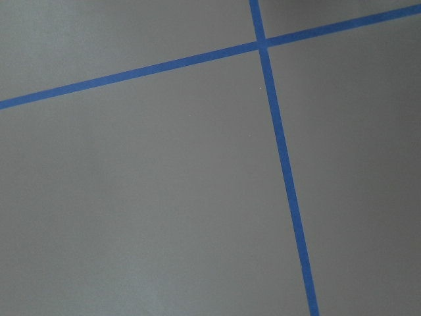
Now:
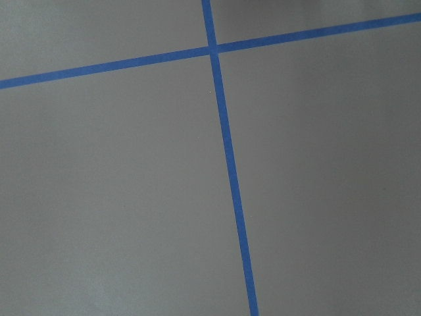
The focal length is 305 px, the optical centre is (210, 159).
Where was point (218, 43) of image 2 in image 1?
[266, 37]
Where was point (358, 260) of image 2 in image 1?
out of view
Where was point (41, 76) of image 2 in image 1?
[90, 82]
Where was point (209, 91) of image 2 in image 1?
[259, 87]
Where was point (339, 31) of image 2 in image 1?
[399, 15]
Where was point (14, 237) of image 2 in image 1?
[68, 242]
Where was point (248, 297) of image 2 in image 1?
[308, 304]
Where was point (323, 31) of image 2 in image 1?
[381, 16]
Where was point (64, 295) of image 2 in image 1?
[118, 301]
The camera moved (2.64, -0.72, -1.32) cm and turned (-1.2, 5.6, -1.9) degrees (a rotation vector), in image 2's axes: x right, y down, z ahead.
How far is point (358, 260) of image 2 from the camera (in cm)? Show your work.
In image 1: out of view, so can't triangulate
Estimated depth ≈ 37.9 cm
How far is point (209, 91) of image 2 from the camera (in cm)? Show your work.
In image 1: (259, 87)
Lens distortion: small
With the camera's turn undone = (259, 87) rotated by (1.2, -5.6, 1.9) degrees = (231, 82)
Disparity in x = 231 - 209 = 22 px
Pixels from centre = 231 - 210 = 21 px
Depth = (focal length · move right - pixels from centre · move ahead) / disparity = (305 · 2.64 - 21 · (-1.32)) / 22 = (805.2 - (-27.72)) / 22 = 832.92 / 22 = 37.9 cm
